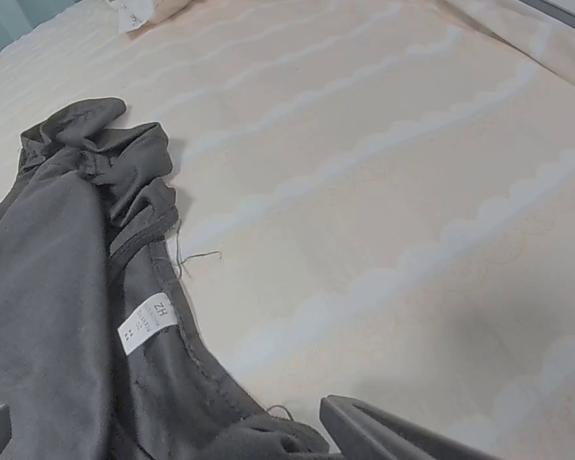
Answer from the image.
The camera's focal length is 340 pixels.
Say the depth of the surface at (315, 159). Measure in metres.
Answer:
0.225
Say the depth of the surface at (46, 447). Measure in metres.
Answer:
0.111
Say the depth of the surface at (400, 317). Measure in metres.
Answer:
0.158
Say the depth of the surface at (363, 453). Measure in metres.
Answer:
0.081
